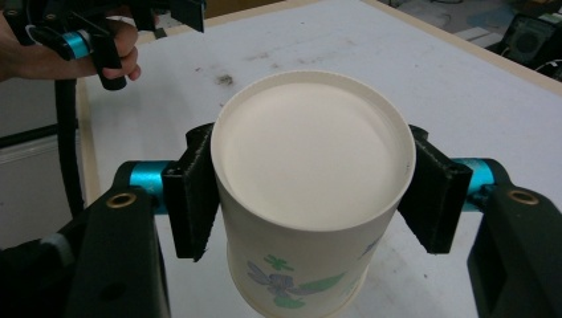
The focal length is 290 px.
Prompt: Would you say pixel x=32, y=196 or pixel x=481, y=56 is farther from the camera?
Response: pixel x=32, y=196

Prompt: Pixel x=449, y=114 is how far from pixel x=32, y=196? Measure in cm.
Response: 130.6

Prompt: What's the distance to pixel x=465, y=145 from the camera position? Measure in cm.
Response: 29.4

